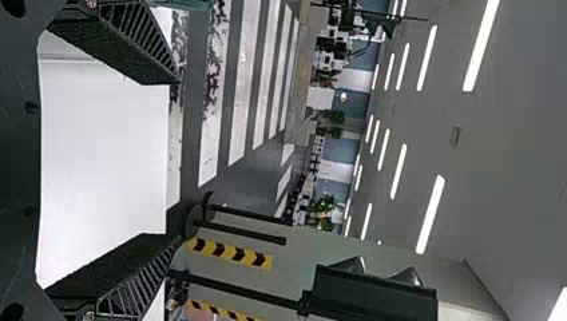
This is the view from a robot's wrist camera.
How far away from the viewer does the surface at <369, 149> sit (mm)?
11353 mm
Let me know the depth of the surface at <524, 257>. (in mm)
2172 mm
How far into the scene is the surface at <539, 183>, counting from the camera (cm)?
216.6 cm
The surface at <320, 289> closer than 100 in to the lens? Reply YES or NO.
YES
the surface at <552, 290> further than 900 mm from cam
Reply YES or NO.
YES
